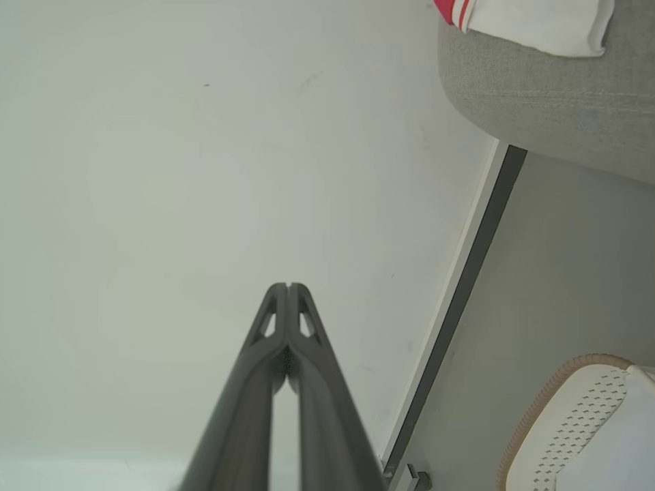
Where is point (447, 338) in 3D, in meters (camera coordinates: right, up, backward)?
(0.297, -0.233, -0.848)

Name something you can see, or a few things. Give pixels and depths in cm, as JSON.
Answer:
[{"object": "clothing", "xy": [529, 20], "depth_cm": 21.5}, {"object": "seat", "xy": [593, 95], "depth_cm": 20.1}]

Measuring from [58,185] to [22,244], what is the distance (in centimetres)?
15.1

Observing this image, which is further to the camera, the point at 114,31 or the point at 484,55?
the point at 114,31

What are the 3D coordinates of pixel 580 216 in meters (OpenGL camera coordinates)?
(0.400, 0.045, -0.564)

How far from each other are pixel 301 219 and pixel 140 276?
1.160ft

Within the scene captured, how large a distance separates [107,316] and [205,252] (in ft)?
0.894

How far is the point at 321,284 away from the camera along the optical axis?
0.733 metres

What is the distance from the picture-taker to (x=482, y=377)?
0.738m

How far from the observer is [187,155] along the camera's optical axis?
0.575 m

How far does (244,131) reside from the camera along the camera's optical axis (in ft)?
1.895

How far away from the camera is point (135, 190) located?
22.85 inches

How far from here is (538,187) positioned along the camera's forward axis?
2.132 feet

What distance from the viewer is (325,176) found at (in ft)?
2.087

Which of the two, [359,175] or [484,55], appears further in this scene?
[359,175]

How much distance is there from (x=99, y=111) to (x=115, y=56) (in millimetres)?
89

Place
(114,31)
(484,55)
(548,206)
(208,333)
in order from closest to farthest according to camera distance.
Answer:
(484,55)
(114,31)
(548,206)
(208,333)

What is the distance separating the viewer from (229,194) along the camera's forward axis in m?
0.617
